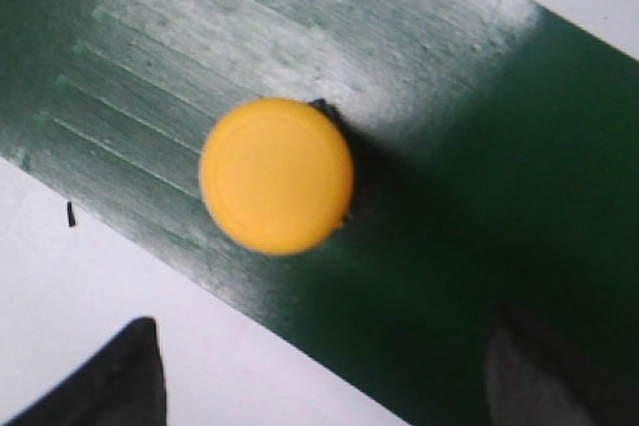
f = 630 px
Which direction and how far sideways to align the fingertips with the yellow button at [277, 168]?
left 1 centimeter

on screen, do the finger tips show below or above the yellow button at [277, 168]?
below

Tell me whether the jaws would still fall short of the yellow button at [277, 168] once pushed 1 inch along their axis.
yes

